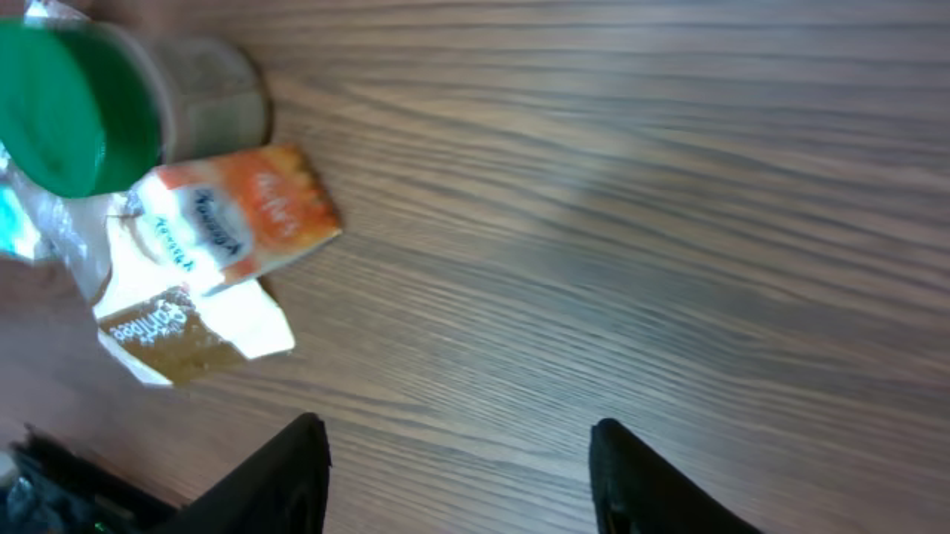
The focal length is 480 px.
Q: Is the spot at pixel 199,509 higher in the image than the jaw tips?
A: No.
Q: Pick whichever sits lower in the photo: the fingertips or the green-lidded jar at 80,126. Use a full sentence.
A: The fingertips are lower in the photo.
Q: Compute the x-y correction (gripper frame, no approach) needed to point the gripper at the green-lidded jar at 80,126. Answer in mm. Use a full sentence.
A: To center the green-lidded jar at 80,126 on the tool axis, the gripper moves 143 mm left and 45 mm up.
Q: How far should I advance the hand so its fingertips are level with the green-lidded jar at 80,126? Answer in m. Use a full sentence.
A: Projected onto the approach axis, the distance from the fingertips to the green-lidded jar at 80,126 comes to 0.106 m.
